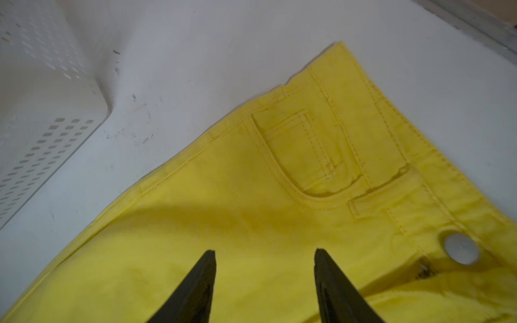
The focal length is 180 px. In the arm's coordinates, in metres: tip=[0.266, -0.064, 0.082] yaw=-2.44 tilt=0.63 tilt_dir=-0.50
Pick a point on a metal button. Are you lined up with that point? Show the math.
Metal button: pixel (460, 249)
Going straight down, the gripper lands at: (281, 229)
Gap right in the image ≈ 0.130 m
Gap up in the image ≈ -0.005 m
Image right, in the arm's axes = (cos(yaw), sin(yaw)) = (cos(-2.44), sin(-2.44)) = (-0.764, -0.645)
Image up, in the arm's axes = (-sin(yaw), cos(yaw)) = (0.645, -0.764)
Move = gap right * image right + gap up * image up = 0.130 * (-0.764, -0.645) + (-0.005) * (0.645, -0.764) = (-0.103, -0.080) m
New position = tip + move = (0.266, -0.064) + (-0.103, -0.080) = (0.163, -0.144) m
Distance to move = sqrt((-0.103)^2 + (-0.080)^2) = 0.130 m
Lined up (within 0.02 m)? 0.130 >= 0.02, so no
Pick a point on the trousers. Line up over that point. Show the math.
Trousers: pixel (223, 209)
Going straight down, the gripper lands at: (281, 229)
Gap right in the image ≈ -0.056 m
Gap up in the image ≈ 0.014 m
Image right, in the arm's axes = (cos(yaw), sin(yaw)) = (cos(-2.44), sin(-2.44)) = (-0.764, -0.645)
Image up, in the arm's axes = (-sin(yaw), cos(yaw)) = (0.645, -0.764)
Move = gap right * image right + gap up * image up = -0.056 * (-0.764, -0.645) + 0.014 * (0.645, -0.764) = (0.052, 0.025) m
New position = tip + move = (0.266, -0.064) + (0.052, 0.025) = (0.318, -0.039) m
Distance to move = sqrt(0.052^2 + 0.025^2) = 0.058 m
Already lined up (within 0.02 m)? 0.058 >= 0.02, so no
